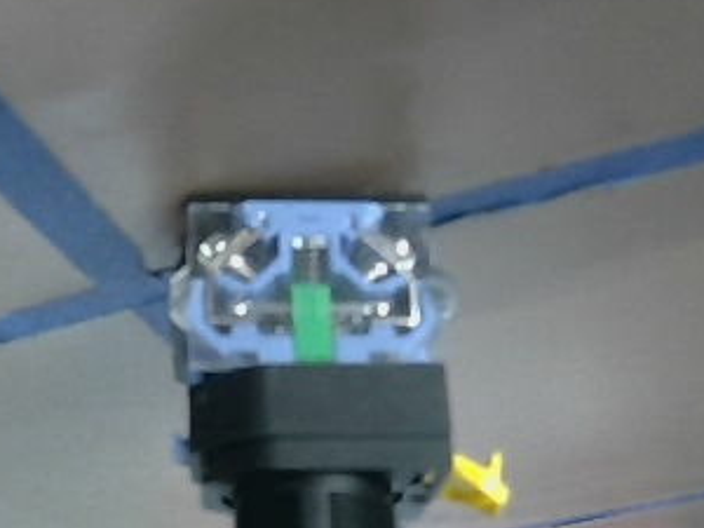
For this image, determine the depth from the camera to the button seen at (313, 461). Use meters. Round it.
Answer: 0.13
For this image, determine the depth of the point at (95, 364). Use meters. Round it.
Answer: 0.21
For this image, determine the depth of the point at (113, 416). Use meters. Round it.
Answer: 0.24
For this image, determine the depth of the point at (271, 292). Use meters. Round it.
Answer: 0.15
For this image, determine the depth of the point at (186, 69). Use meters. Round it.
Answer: 0.14
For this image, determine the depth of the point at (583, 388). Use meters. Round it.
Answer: 0.28
